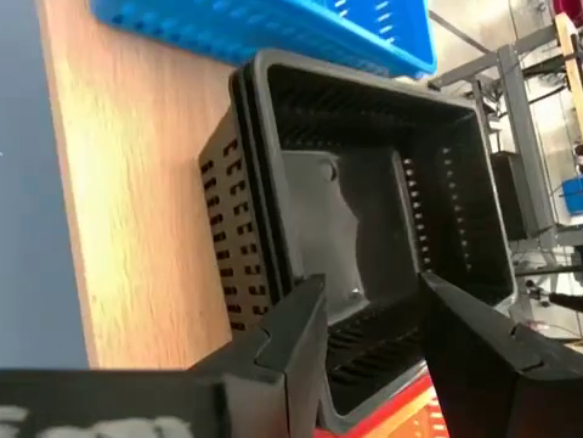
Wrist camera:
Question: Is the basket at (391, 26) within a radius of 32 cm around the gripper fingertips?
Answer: Yes.

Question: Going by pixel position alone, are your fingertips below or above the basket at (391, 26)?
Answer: Below.

